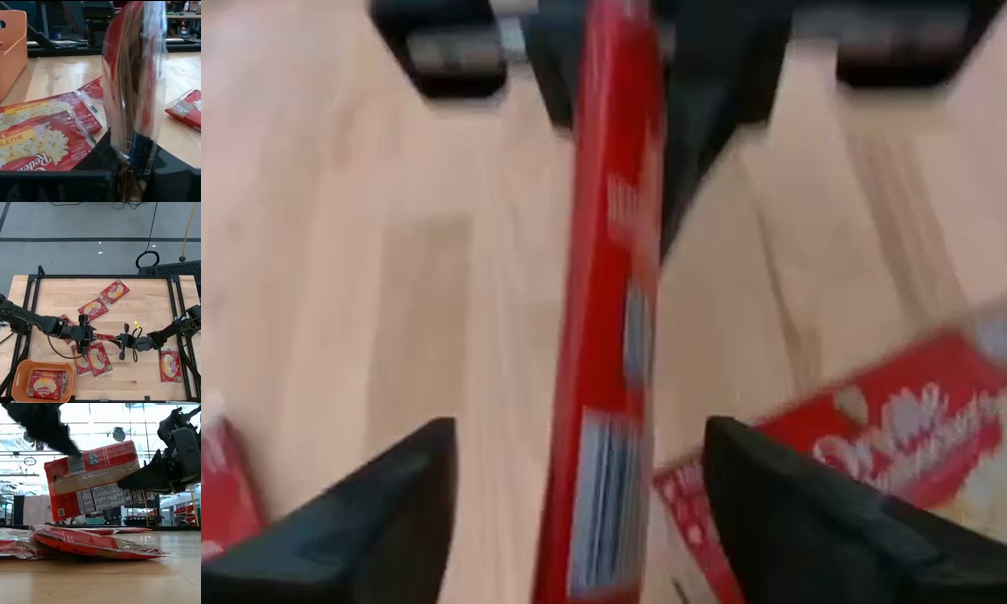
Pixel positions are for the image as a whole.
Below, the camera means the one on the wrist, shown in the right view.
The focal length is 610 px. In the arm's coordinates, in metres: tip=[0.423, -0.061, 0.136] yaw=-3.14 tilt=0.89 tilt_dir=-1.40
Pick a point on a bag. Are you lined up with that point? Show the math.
Bag: at (602, 321)
Where the gripper would land, going straight down: (586, 449)
Error right in the image ≈ 0.006 m
Error up in the image ≈ 0.012 m
Image right, in the arm's axes = (cos(yaw), sin(yaw)) = (cos(-3.14), sin(-3.14)) = (-1.000, -0.002)
Image up, in the arm's axes = (-sin(yaw), cos(yaw)) = (0.002, -1.000)
Move = error right × image right + error up × image up = 0.006 × (-1.000, -0.002) + 0.012 × (0.002, -1.000) = (-0.006, -0.012) m
New position = tip + move = (0.423, -0.061) + (-0.006, -0.012) = (0.417, -0.073) m
Length of the move = √((-0.006)² + (-0.012)²) = 0.013 m
Lined up (within 0.02 m)? 0.013 < 0.02, so yes
